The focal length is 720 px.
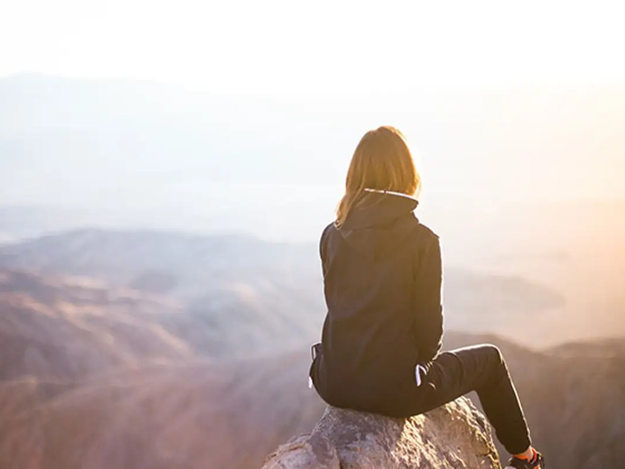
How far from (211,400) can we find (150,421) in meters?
1.43

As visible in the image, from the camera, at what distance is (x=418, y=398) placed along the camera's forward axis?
7.47 ft

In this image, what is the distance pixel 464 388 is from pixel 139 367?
65.5 ft

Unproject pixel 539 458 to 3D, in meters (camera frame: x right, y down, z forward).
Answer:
(0.84, 0.83, 2.67)

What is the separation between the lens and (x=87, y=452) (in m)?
14.7

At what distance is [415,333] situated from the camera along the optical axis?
224 centimetres

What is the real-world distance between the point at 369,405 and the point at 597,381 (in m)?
13.0

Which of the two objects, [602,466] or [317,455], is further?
[602,466]

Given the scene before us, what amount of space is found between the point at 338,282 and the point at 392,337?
0.24 metres

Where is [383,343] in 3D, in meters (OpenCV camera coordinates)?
(0.22, 0.33, 2.17)

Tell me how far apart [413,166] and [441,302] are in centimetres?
43

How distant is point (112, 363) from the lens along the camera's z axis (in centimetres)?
2202

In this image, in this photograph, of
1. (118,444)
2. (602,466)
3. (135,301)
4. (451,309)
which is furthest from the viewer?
(135,301)

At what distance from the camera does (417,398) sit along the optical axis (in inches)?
89.6

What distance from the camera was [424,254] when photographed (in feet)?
6.98

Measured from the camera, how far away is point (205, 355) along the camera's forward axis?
22.9m

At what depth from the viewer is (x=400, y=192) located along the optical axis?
221 cm

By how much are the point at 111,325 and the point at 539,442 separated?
14.9 meters

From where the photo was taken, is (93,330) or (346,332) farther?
(93,330)

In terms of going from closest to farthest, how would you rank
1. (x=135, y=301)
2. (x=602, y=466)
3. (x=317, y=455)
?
(x=317, y=455)
(x=602, y=466)
(x=135, y=301)

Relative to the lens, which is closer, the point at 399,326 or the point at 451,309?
the point at 399,326

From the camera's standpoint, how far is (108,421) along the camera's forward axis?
15.3 metres

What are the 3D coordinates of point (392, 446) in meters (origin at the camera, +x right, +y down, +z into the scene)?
(0.26, 0.69, 2.33)
